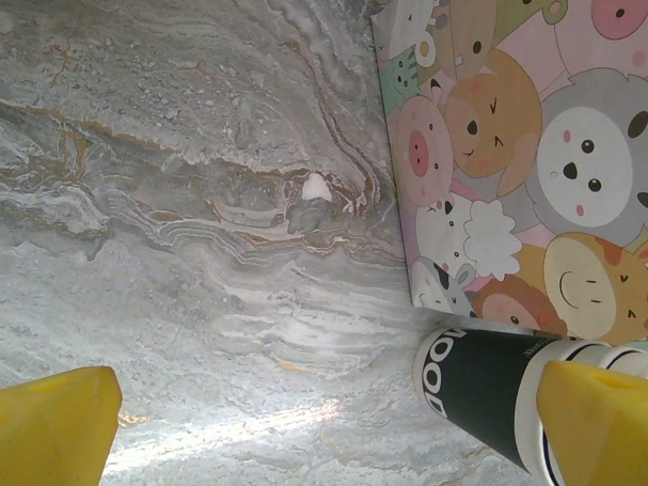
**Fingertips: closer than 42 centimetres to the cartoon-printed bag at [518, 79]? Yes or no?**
yes

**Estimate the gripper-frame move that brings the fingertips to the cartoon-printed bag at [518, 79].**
right: 8.8 centimetres, up: 5.2 centimetres, forward: 13.5 centimetres

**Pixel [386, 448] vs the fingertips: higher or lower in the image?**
lower

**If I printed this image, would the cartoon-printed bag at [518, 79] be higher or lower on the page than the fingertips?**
higher

